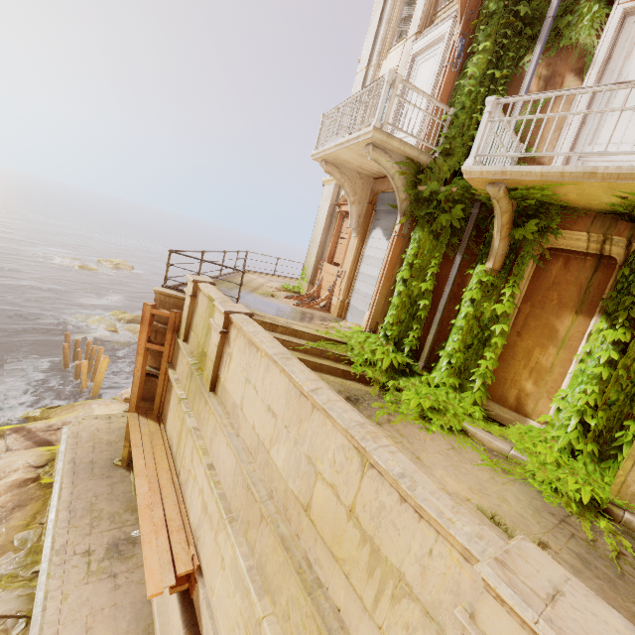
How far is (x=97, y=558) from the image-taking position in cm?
648

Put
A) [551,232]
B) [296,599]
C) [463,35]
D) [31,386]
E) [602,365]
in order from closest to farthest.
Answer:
[296,599] < [602,365] < [551,232] < [463,35] < [31,386]

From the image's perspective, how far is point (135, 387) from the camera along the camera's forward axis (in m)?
8.30

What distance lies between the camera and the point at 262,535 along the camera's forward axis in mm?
3688

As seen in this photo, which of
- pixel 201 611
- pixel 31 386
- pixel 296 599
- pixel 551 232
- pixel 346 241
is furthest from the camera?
pixel 31 386

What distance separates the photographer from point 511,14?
6656 mm

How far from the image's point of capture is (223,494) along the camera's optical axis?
4633 mm

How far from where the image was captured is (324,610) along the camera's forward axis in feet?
9.00

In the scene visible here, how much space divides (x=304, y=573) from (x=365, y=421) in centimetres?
157

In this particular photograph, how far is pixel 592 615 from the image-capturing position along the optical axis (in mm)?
1588

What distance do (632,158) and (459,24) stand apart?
4.72 metres

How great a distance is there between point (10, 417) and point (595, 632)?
2044 cm

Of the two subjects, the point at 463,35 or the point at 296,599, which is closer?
the point at 296,599

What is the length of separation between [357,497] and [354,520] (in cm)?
20

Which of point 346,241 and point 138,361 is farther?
point 346,241

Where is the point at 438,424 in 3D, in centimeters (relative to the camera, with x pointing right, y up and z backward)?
(223, -197, -588)

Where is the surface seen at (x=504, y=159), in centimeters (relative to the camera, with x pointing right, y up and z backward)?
(373, 315, -632)

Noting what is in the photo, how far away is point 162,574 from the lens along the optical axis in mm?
4867

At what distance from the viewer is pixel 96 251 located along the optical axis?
58.3 metres

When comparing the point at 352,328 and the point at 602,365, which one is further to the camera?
the point at 352,328

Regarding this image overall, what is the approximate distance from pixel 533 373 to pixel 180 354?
7.70 m

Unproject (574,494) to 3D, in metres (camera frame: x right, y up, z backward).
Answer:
(3.77, -2.59, -4.65)

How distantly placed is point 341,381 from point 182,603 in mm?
4530
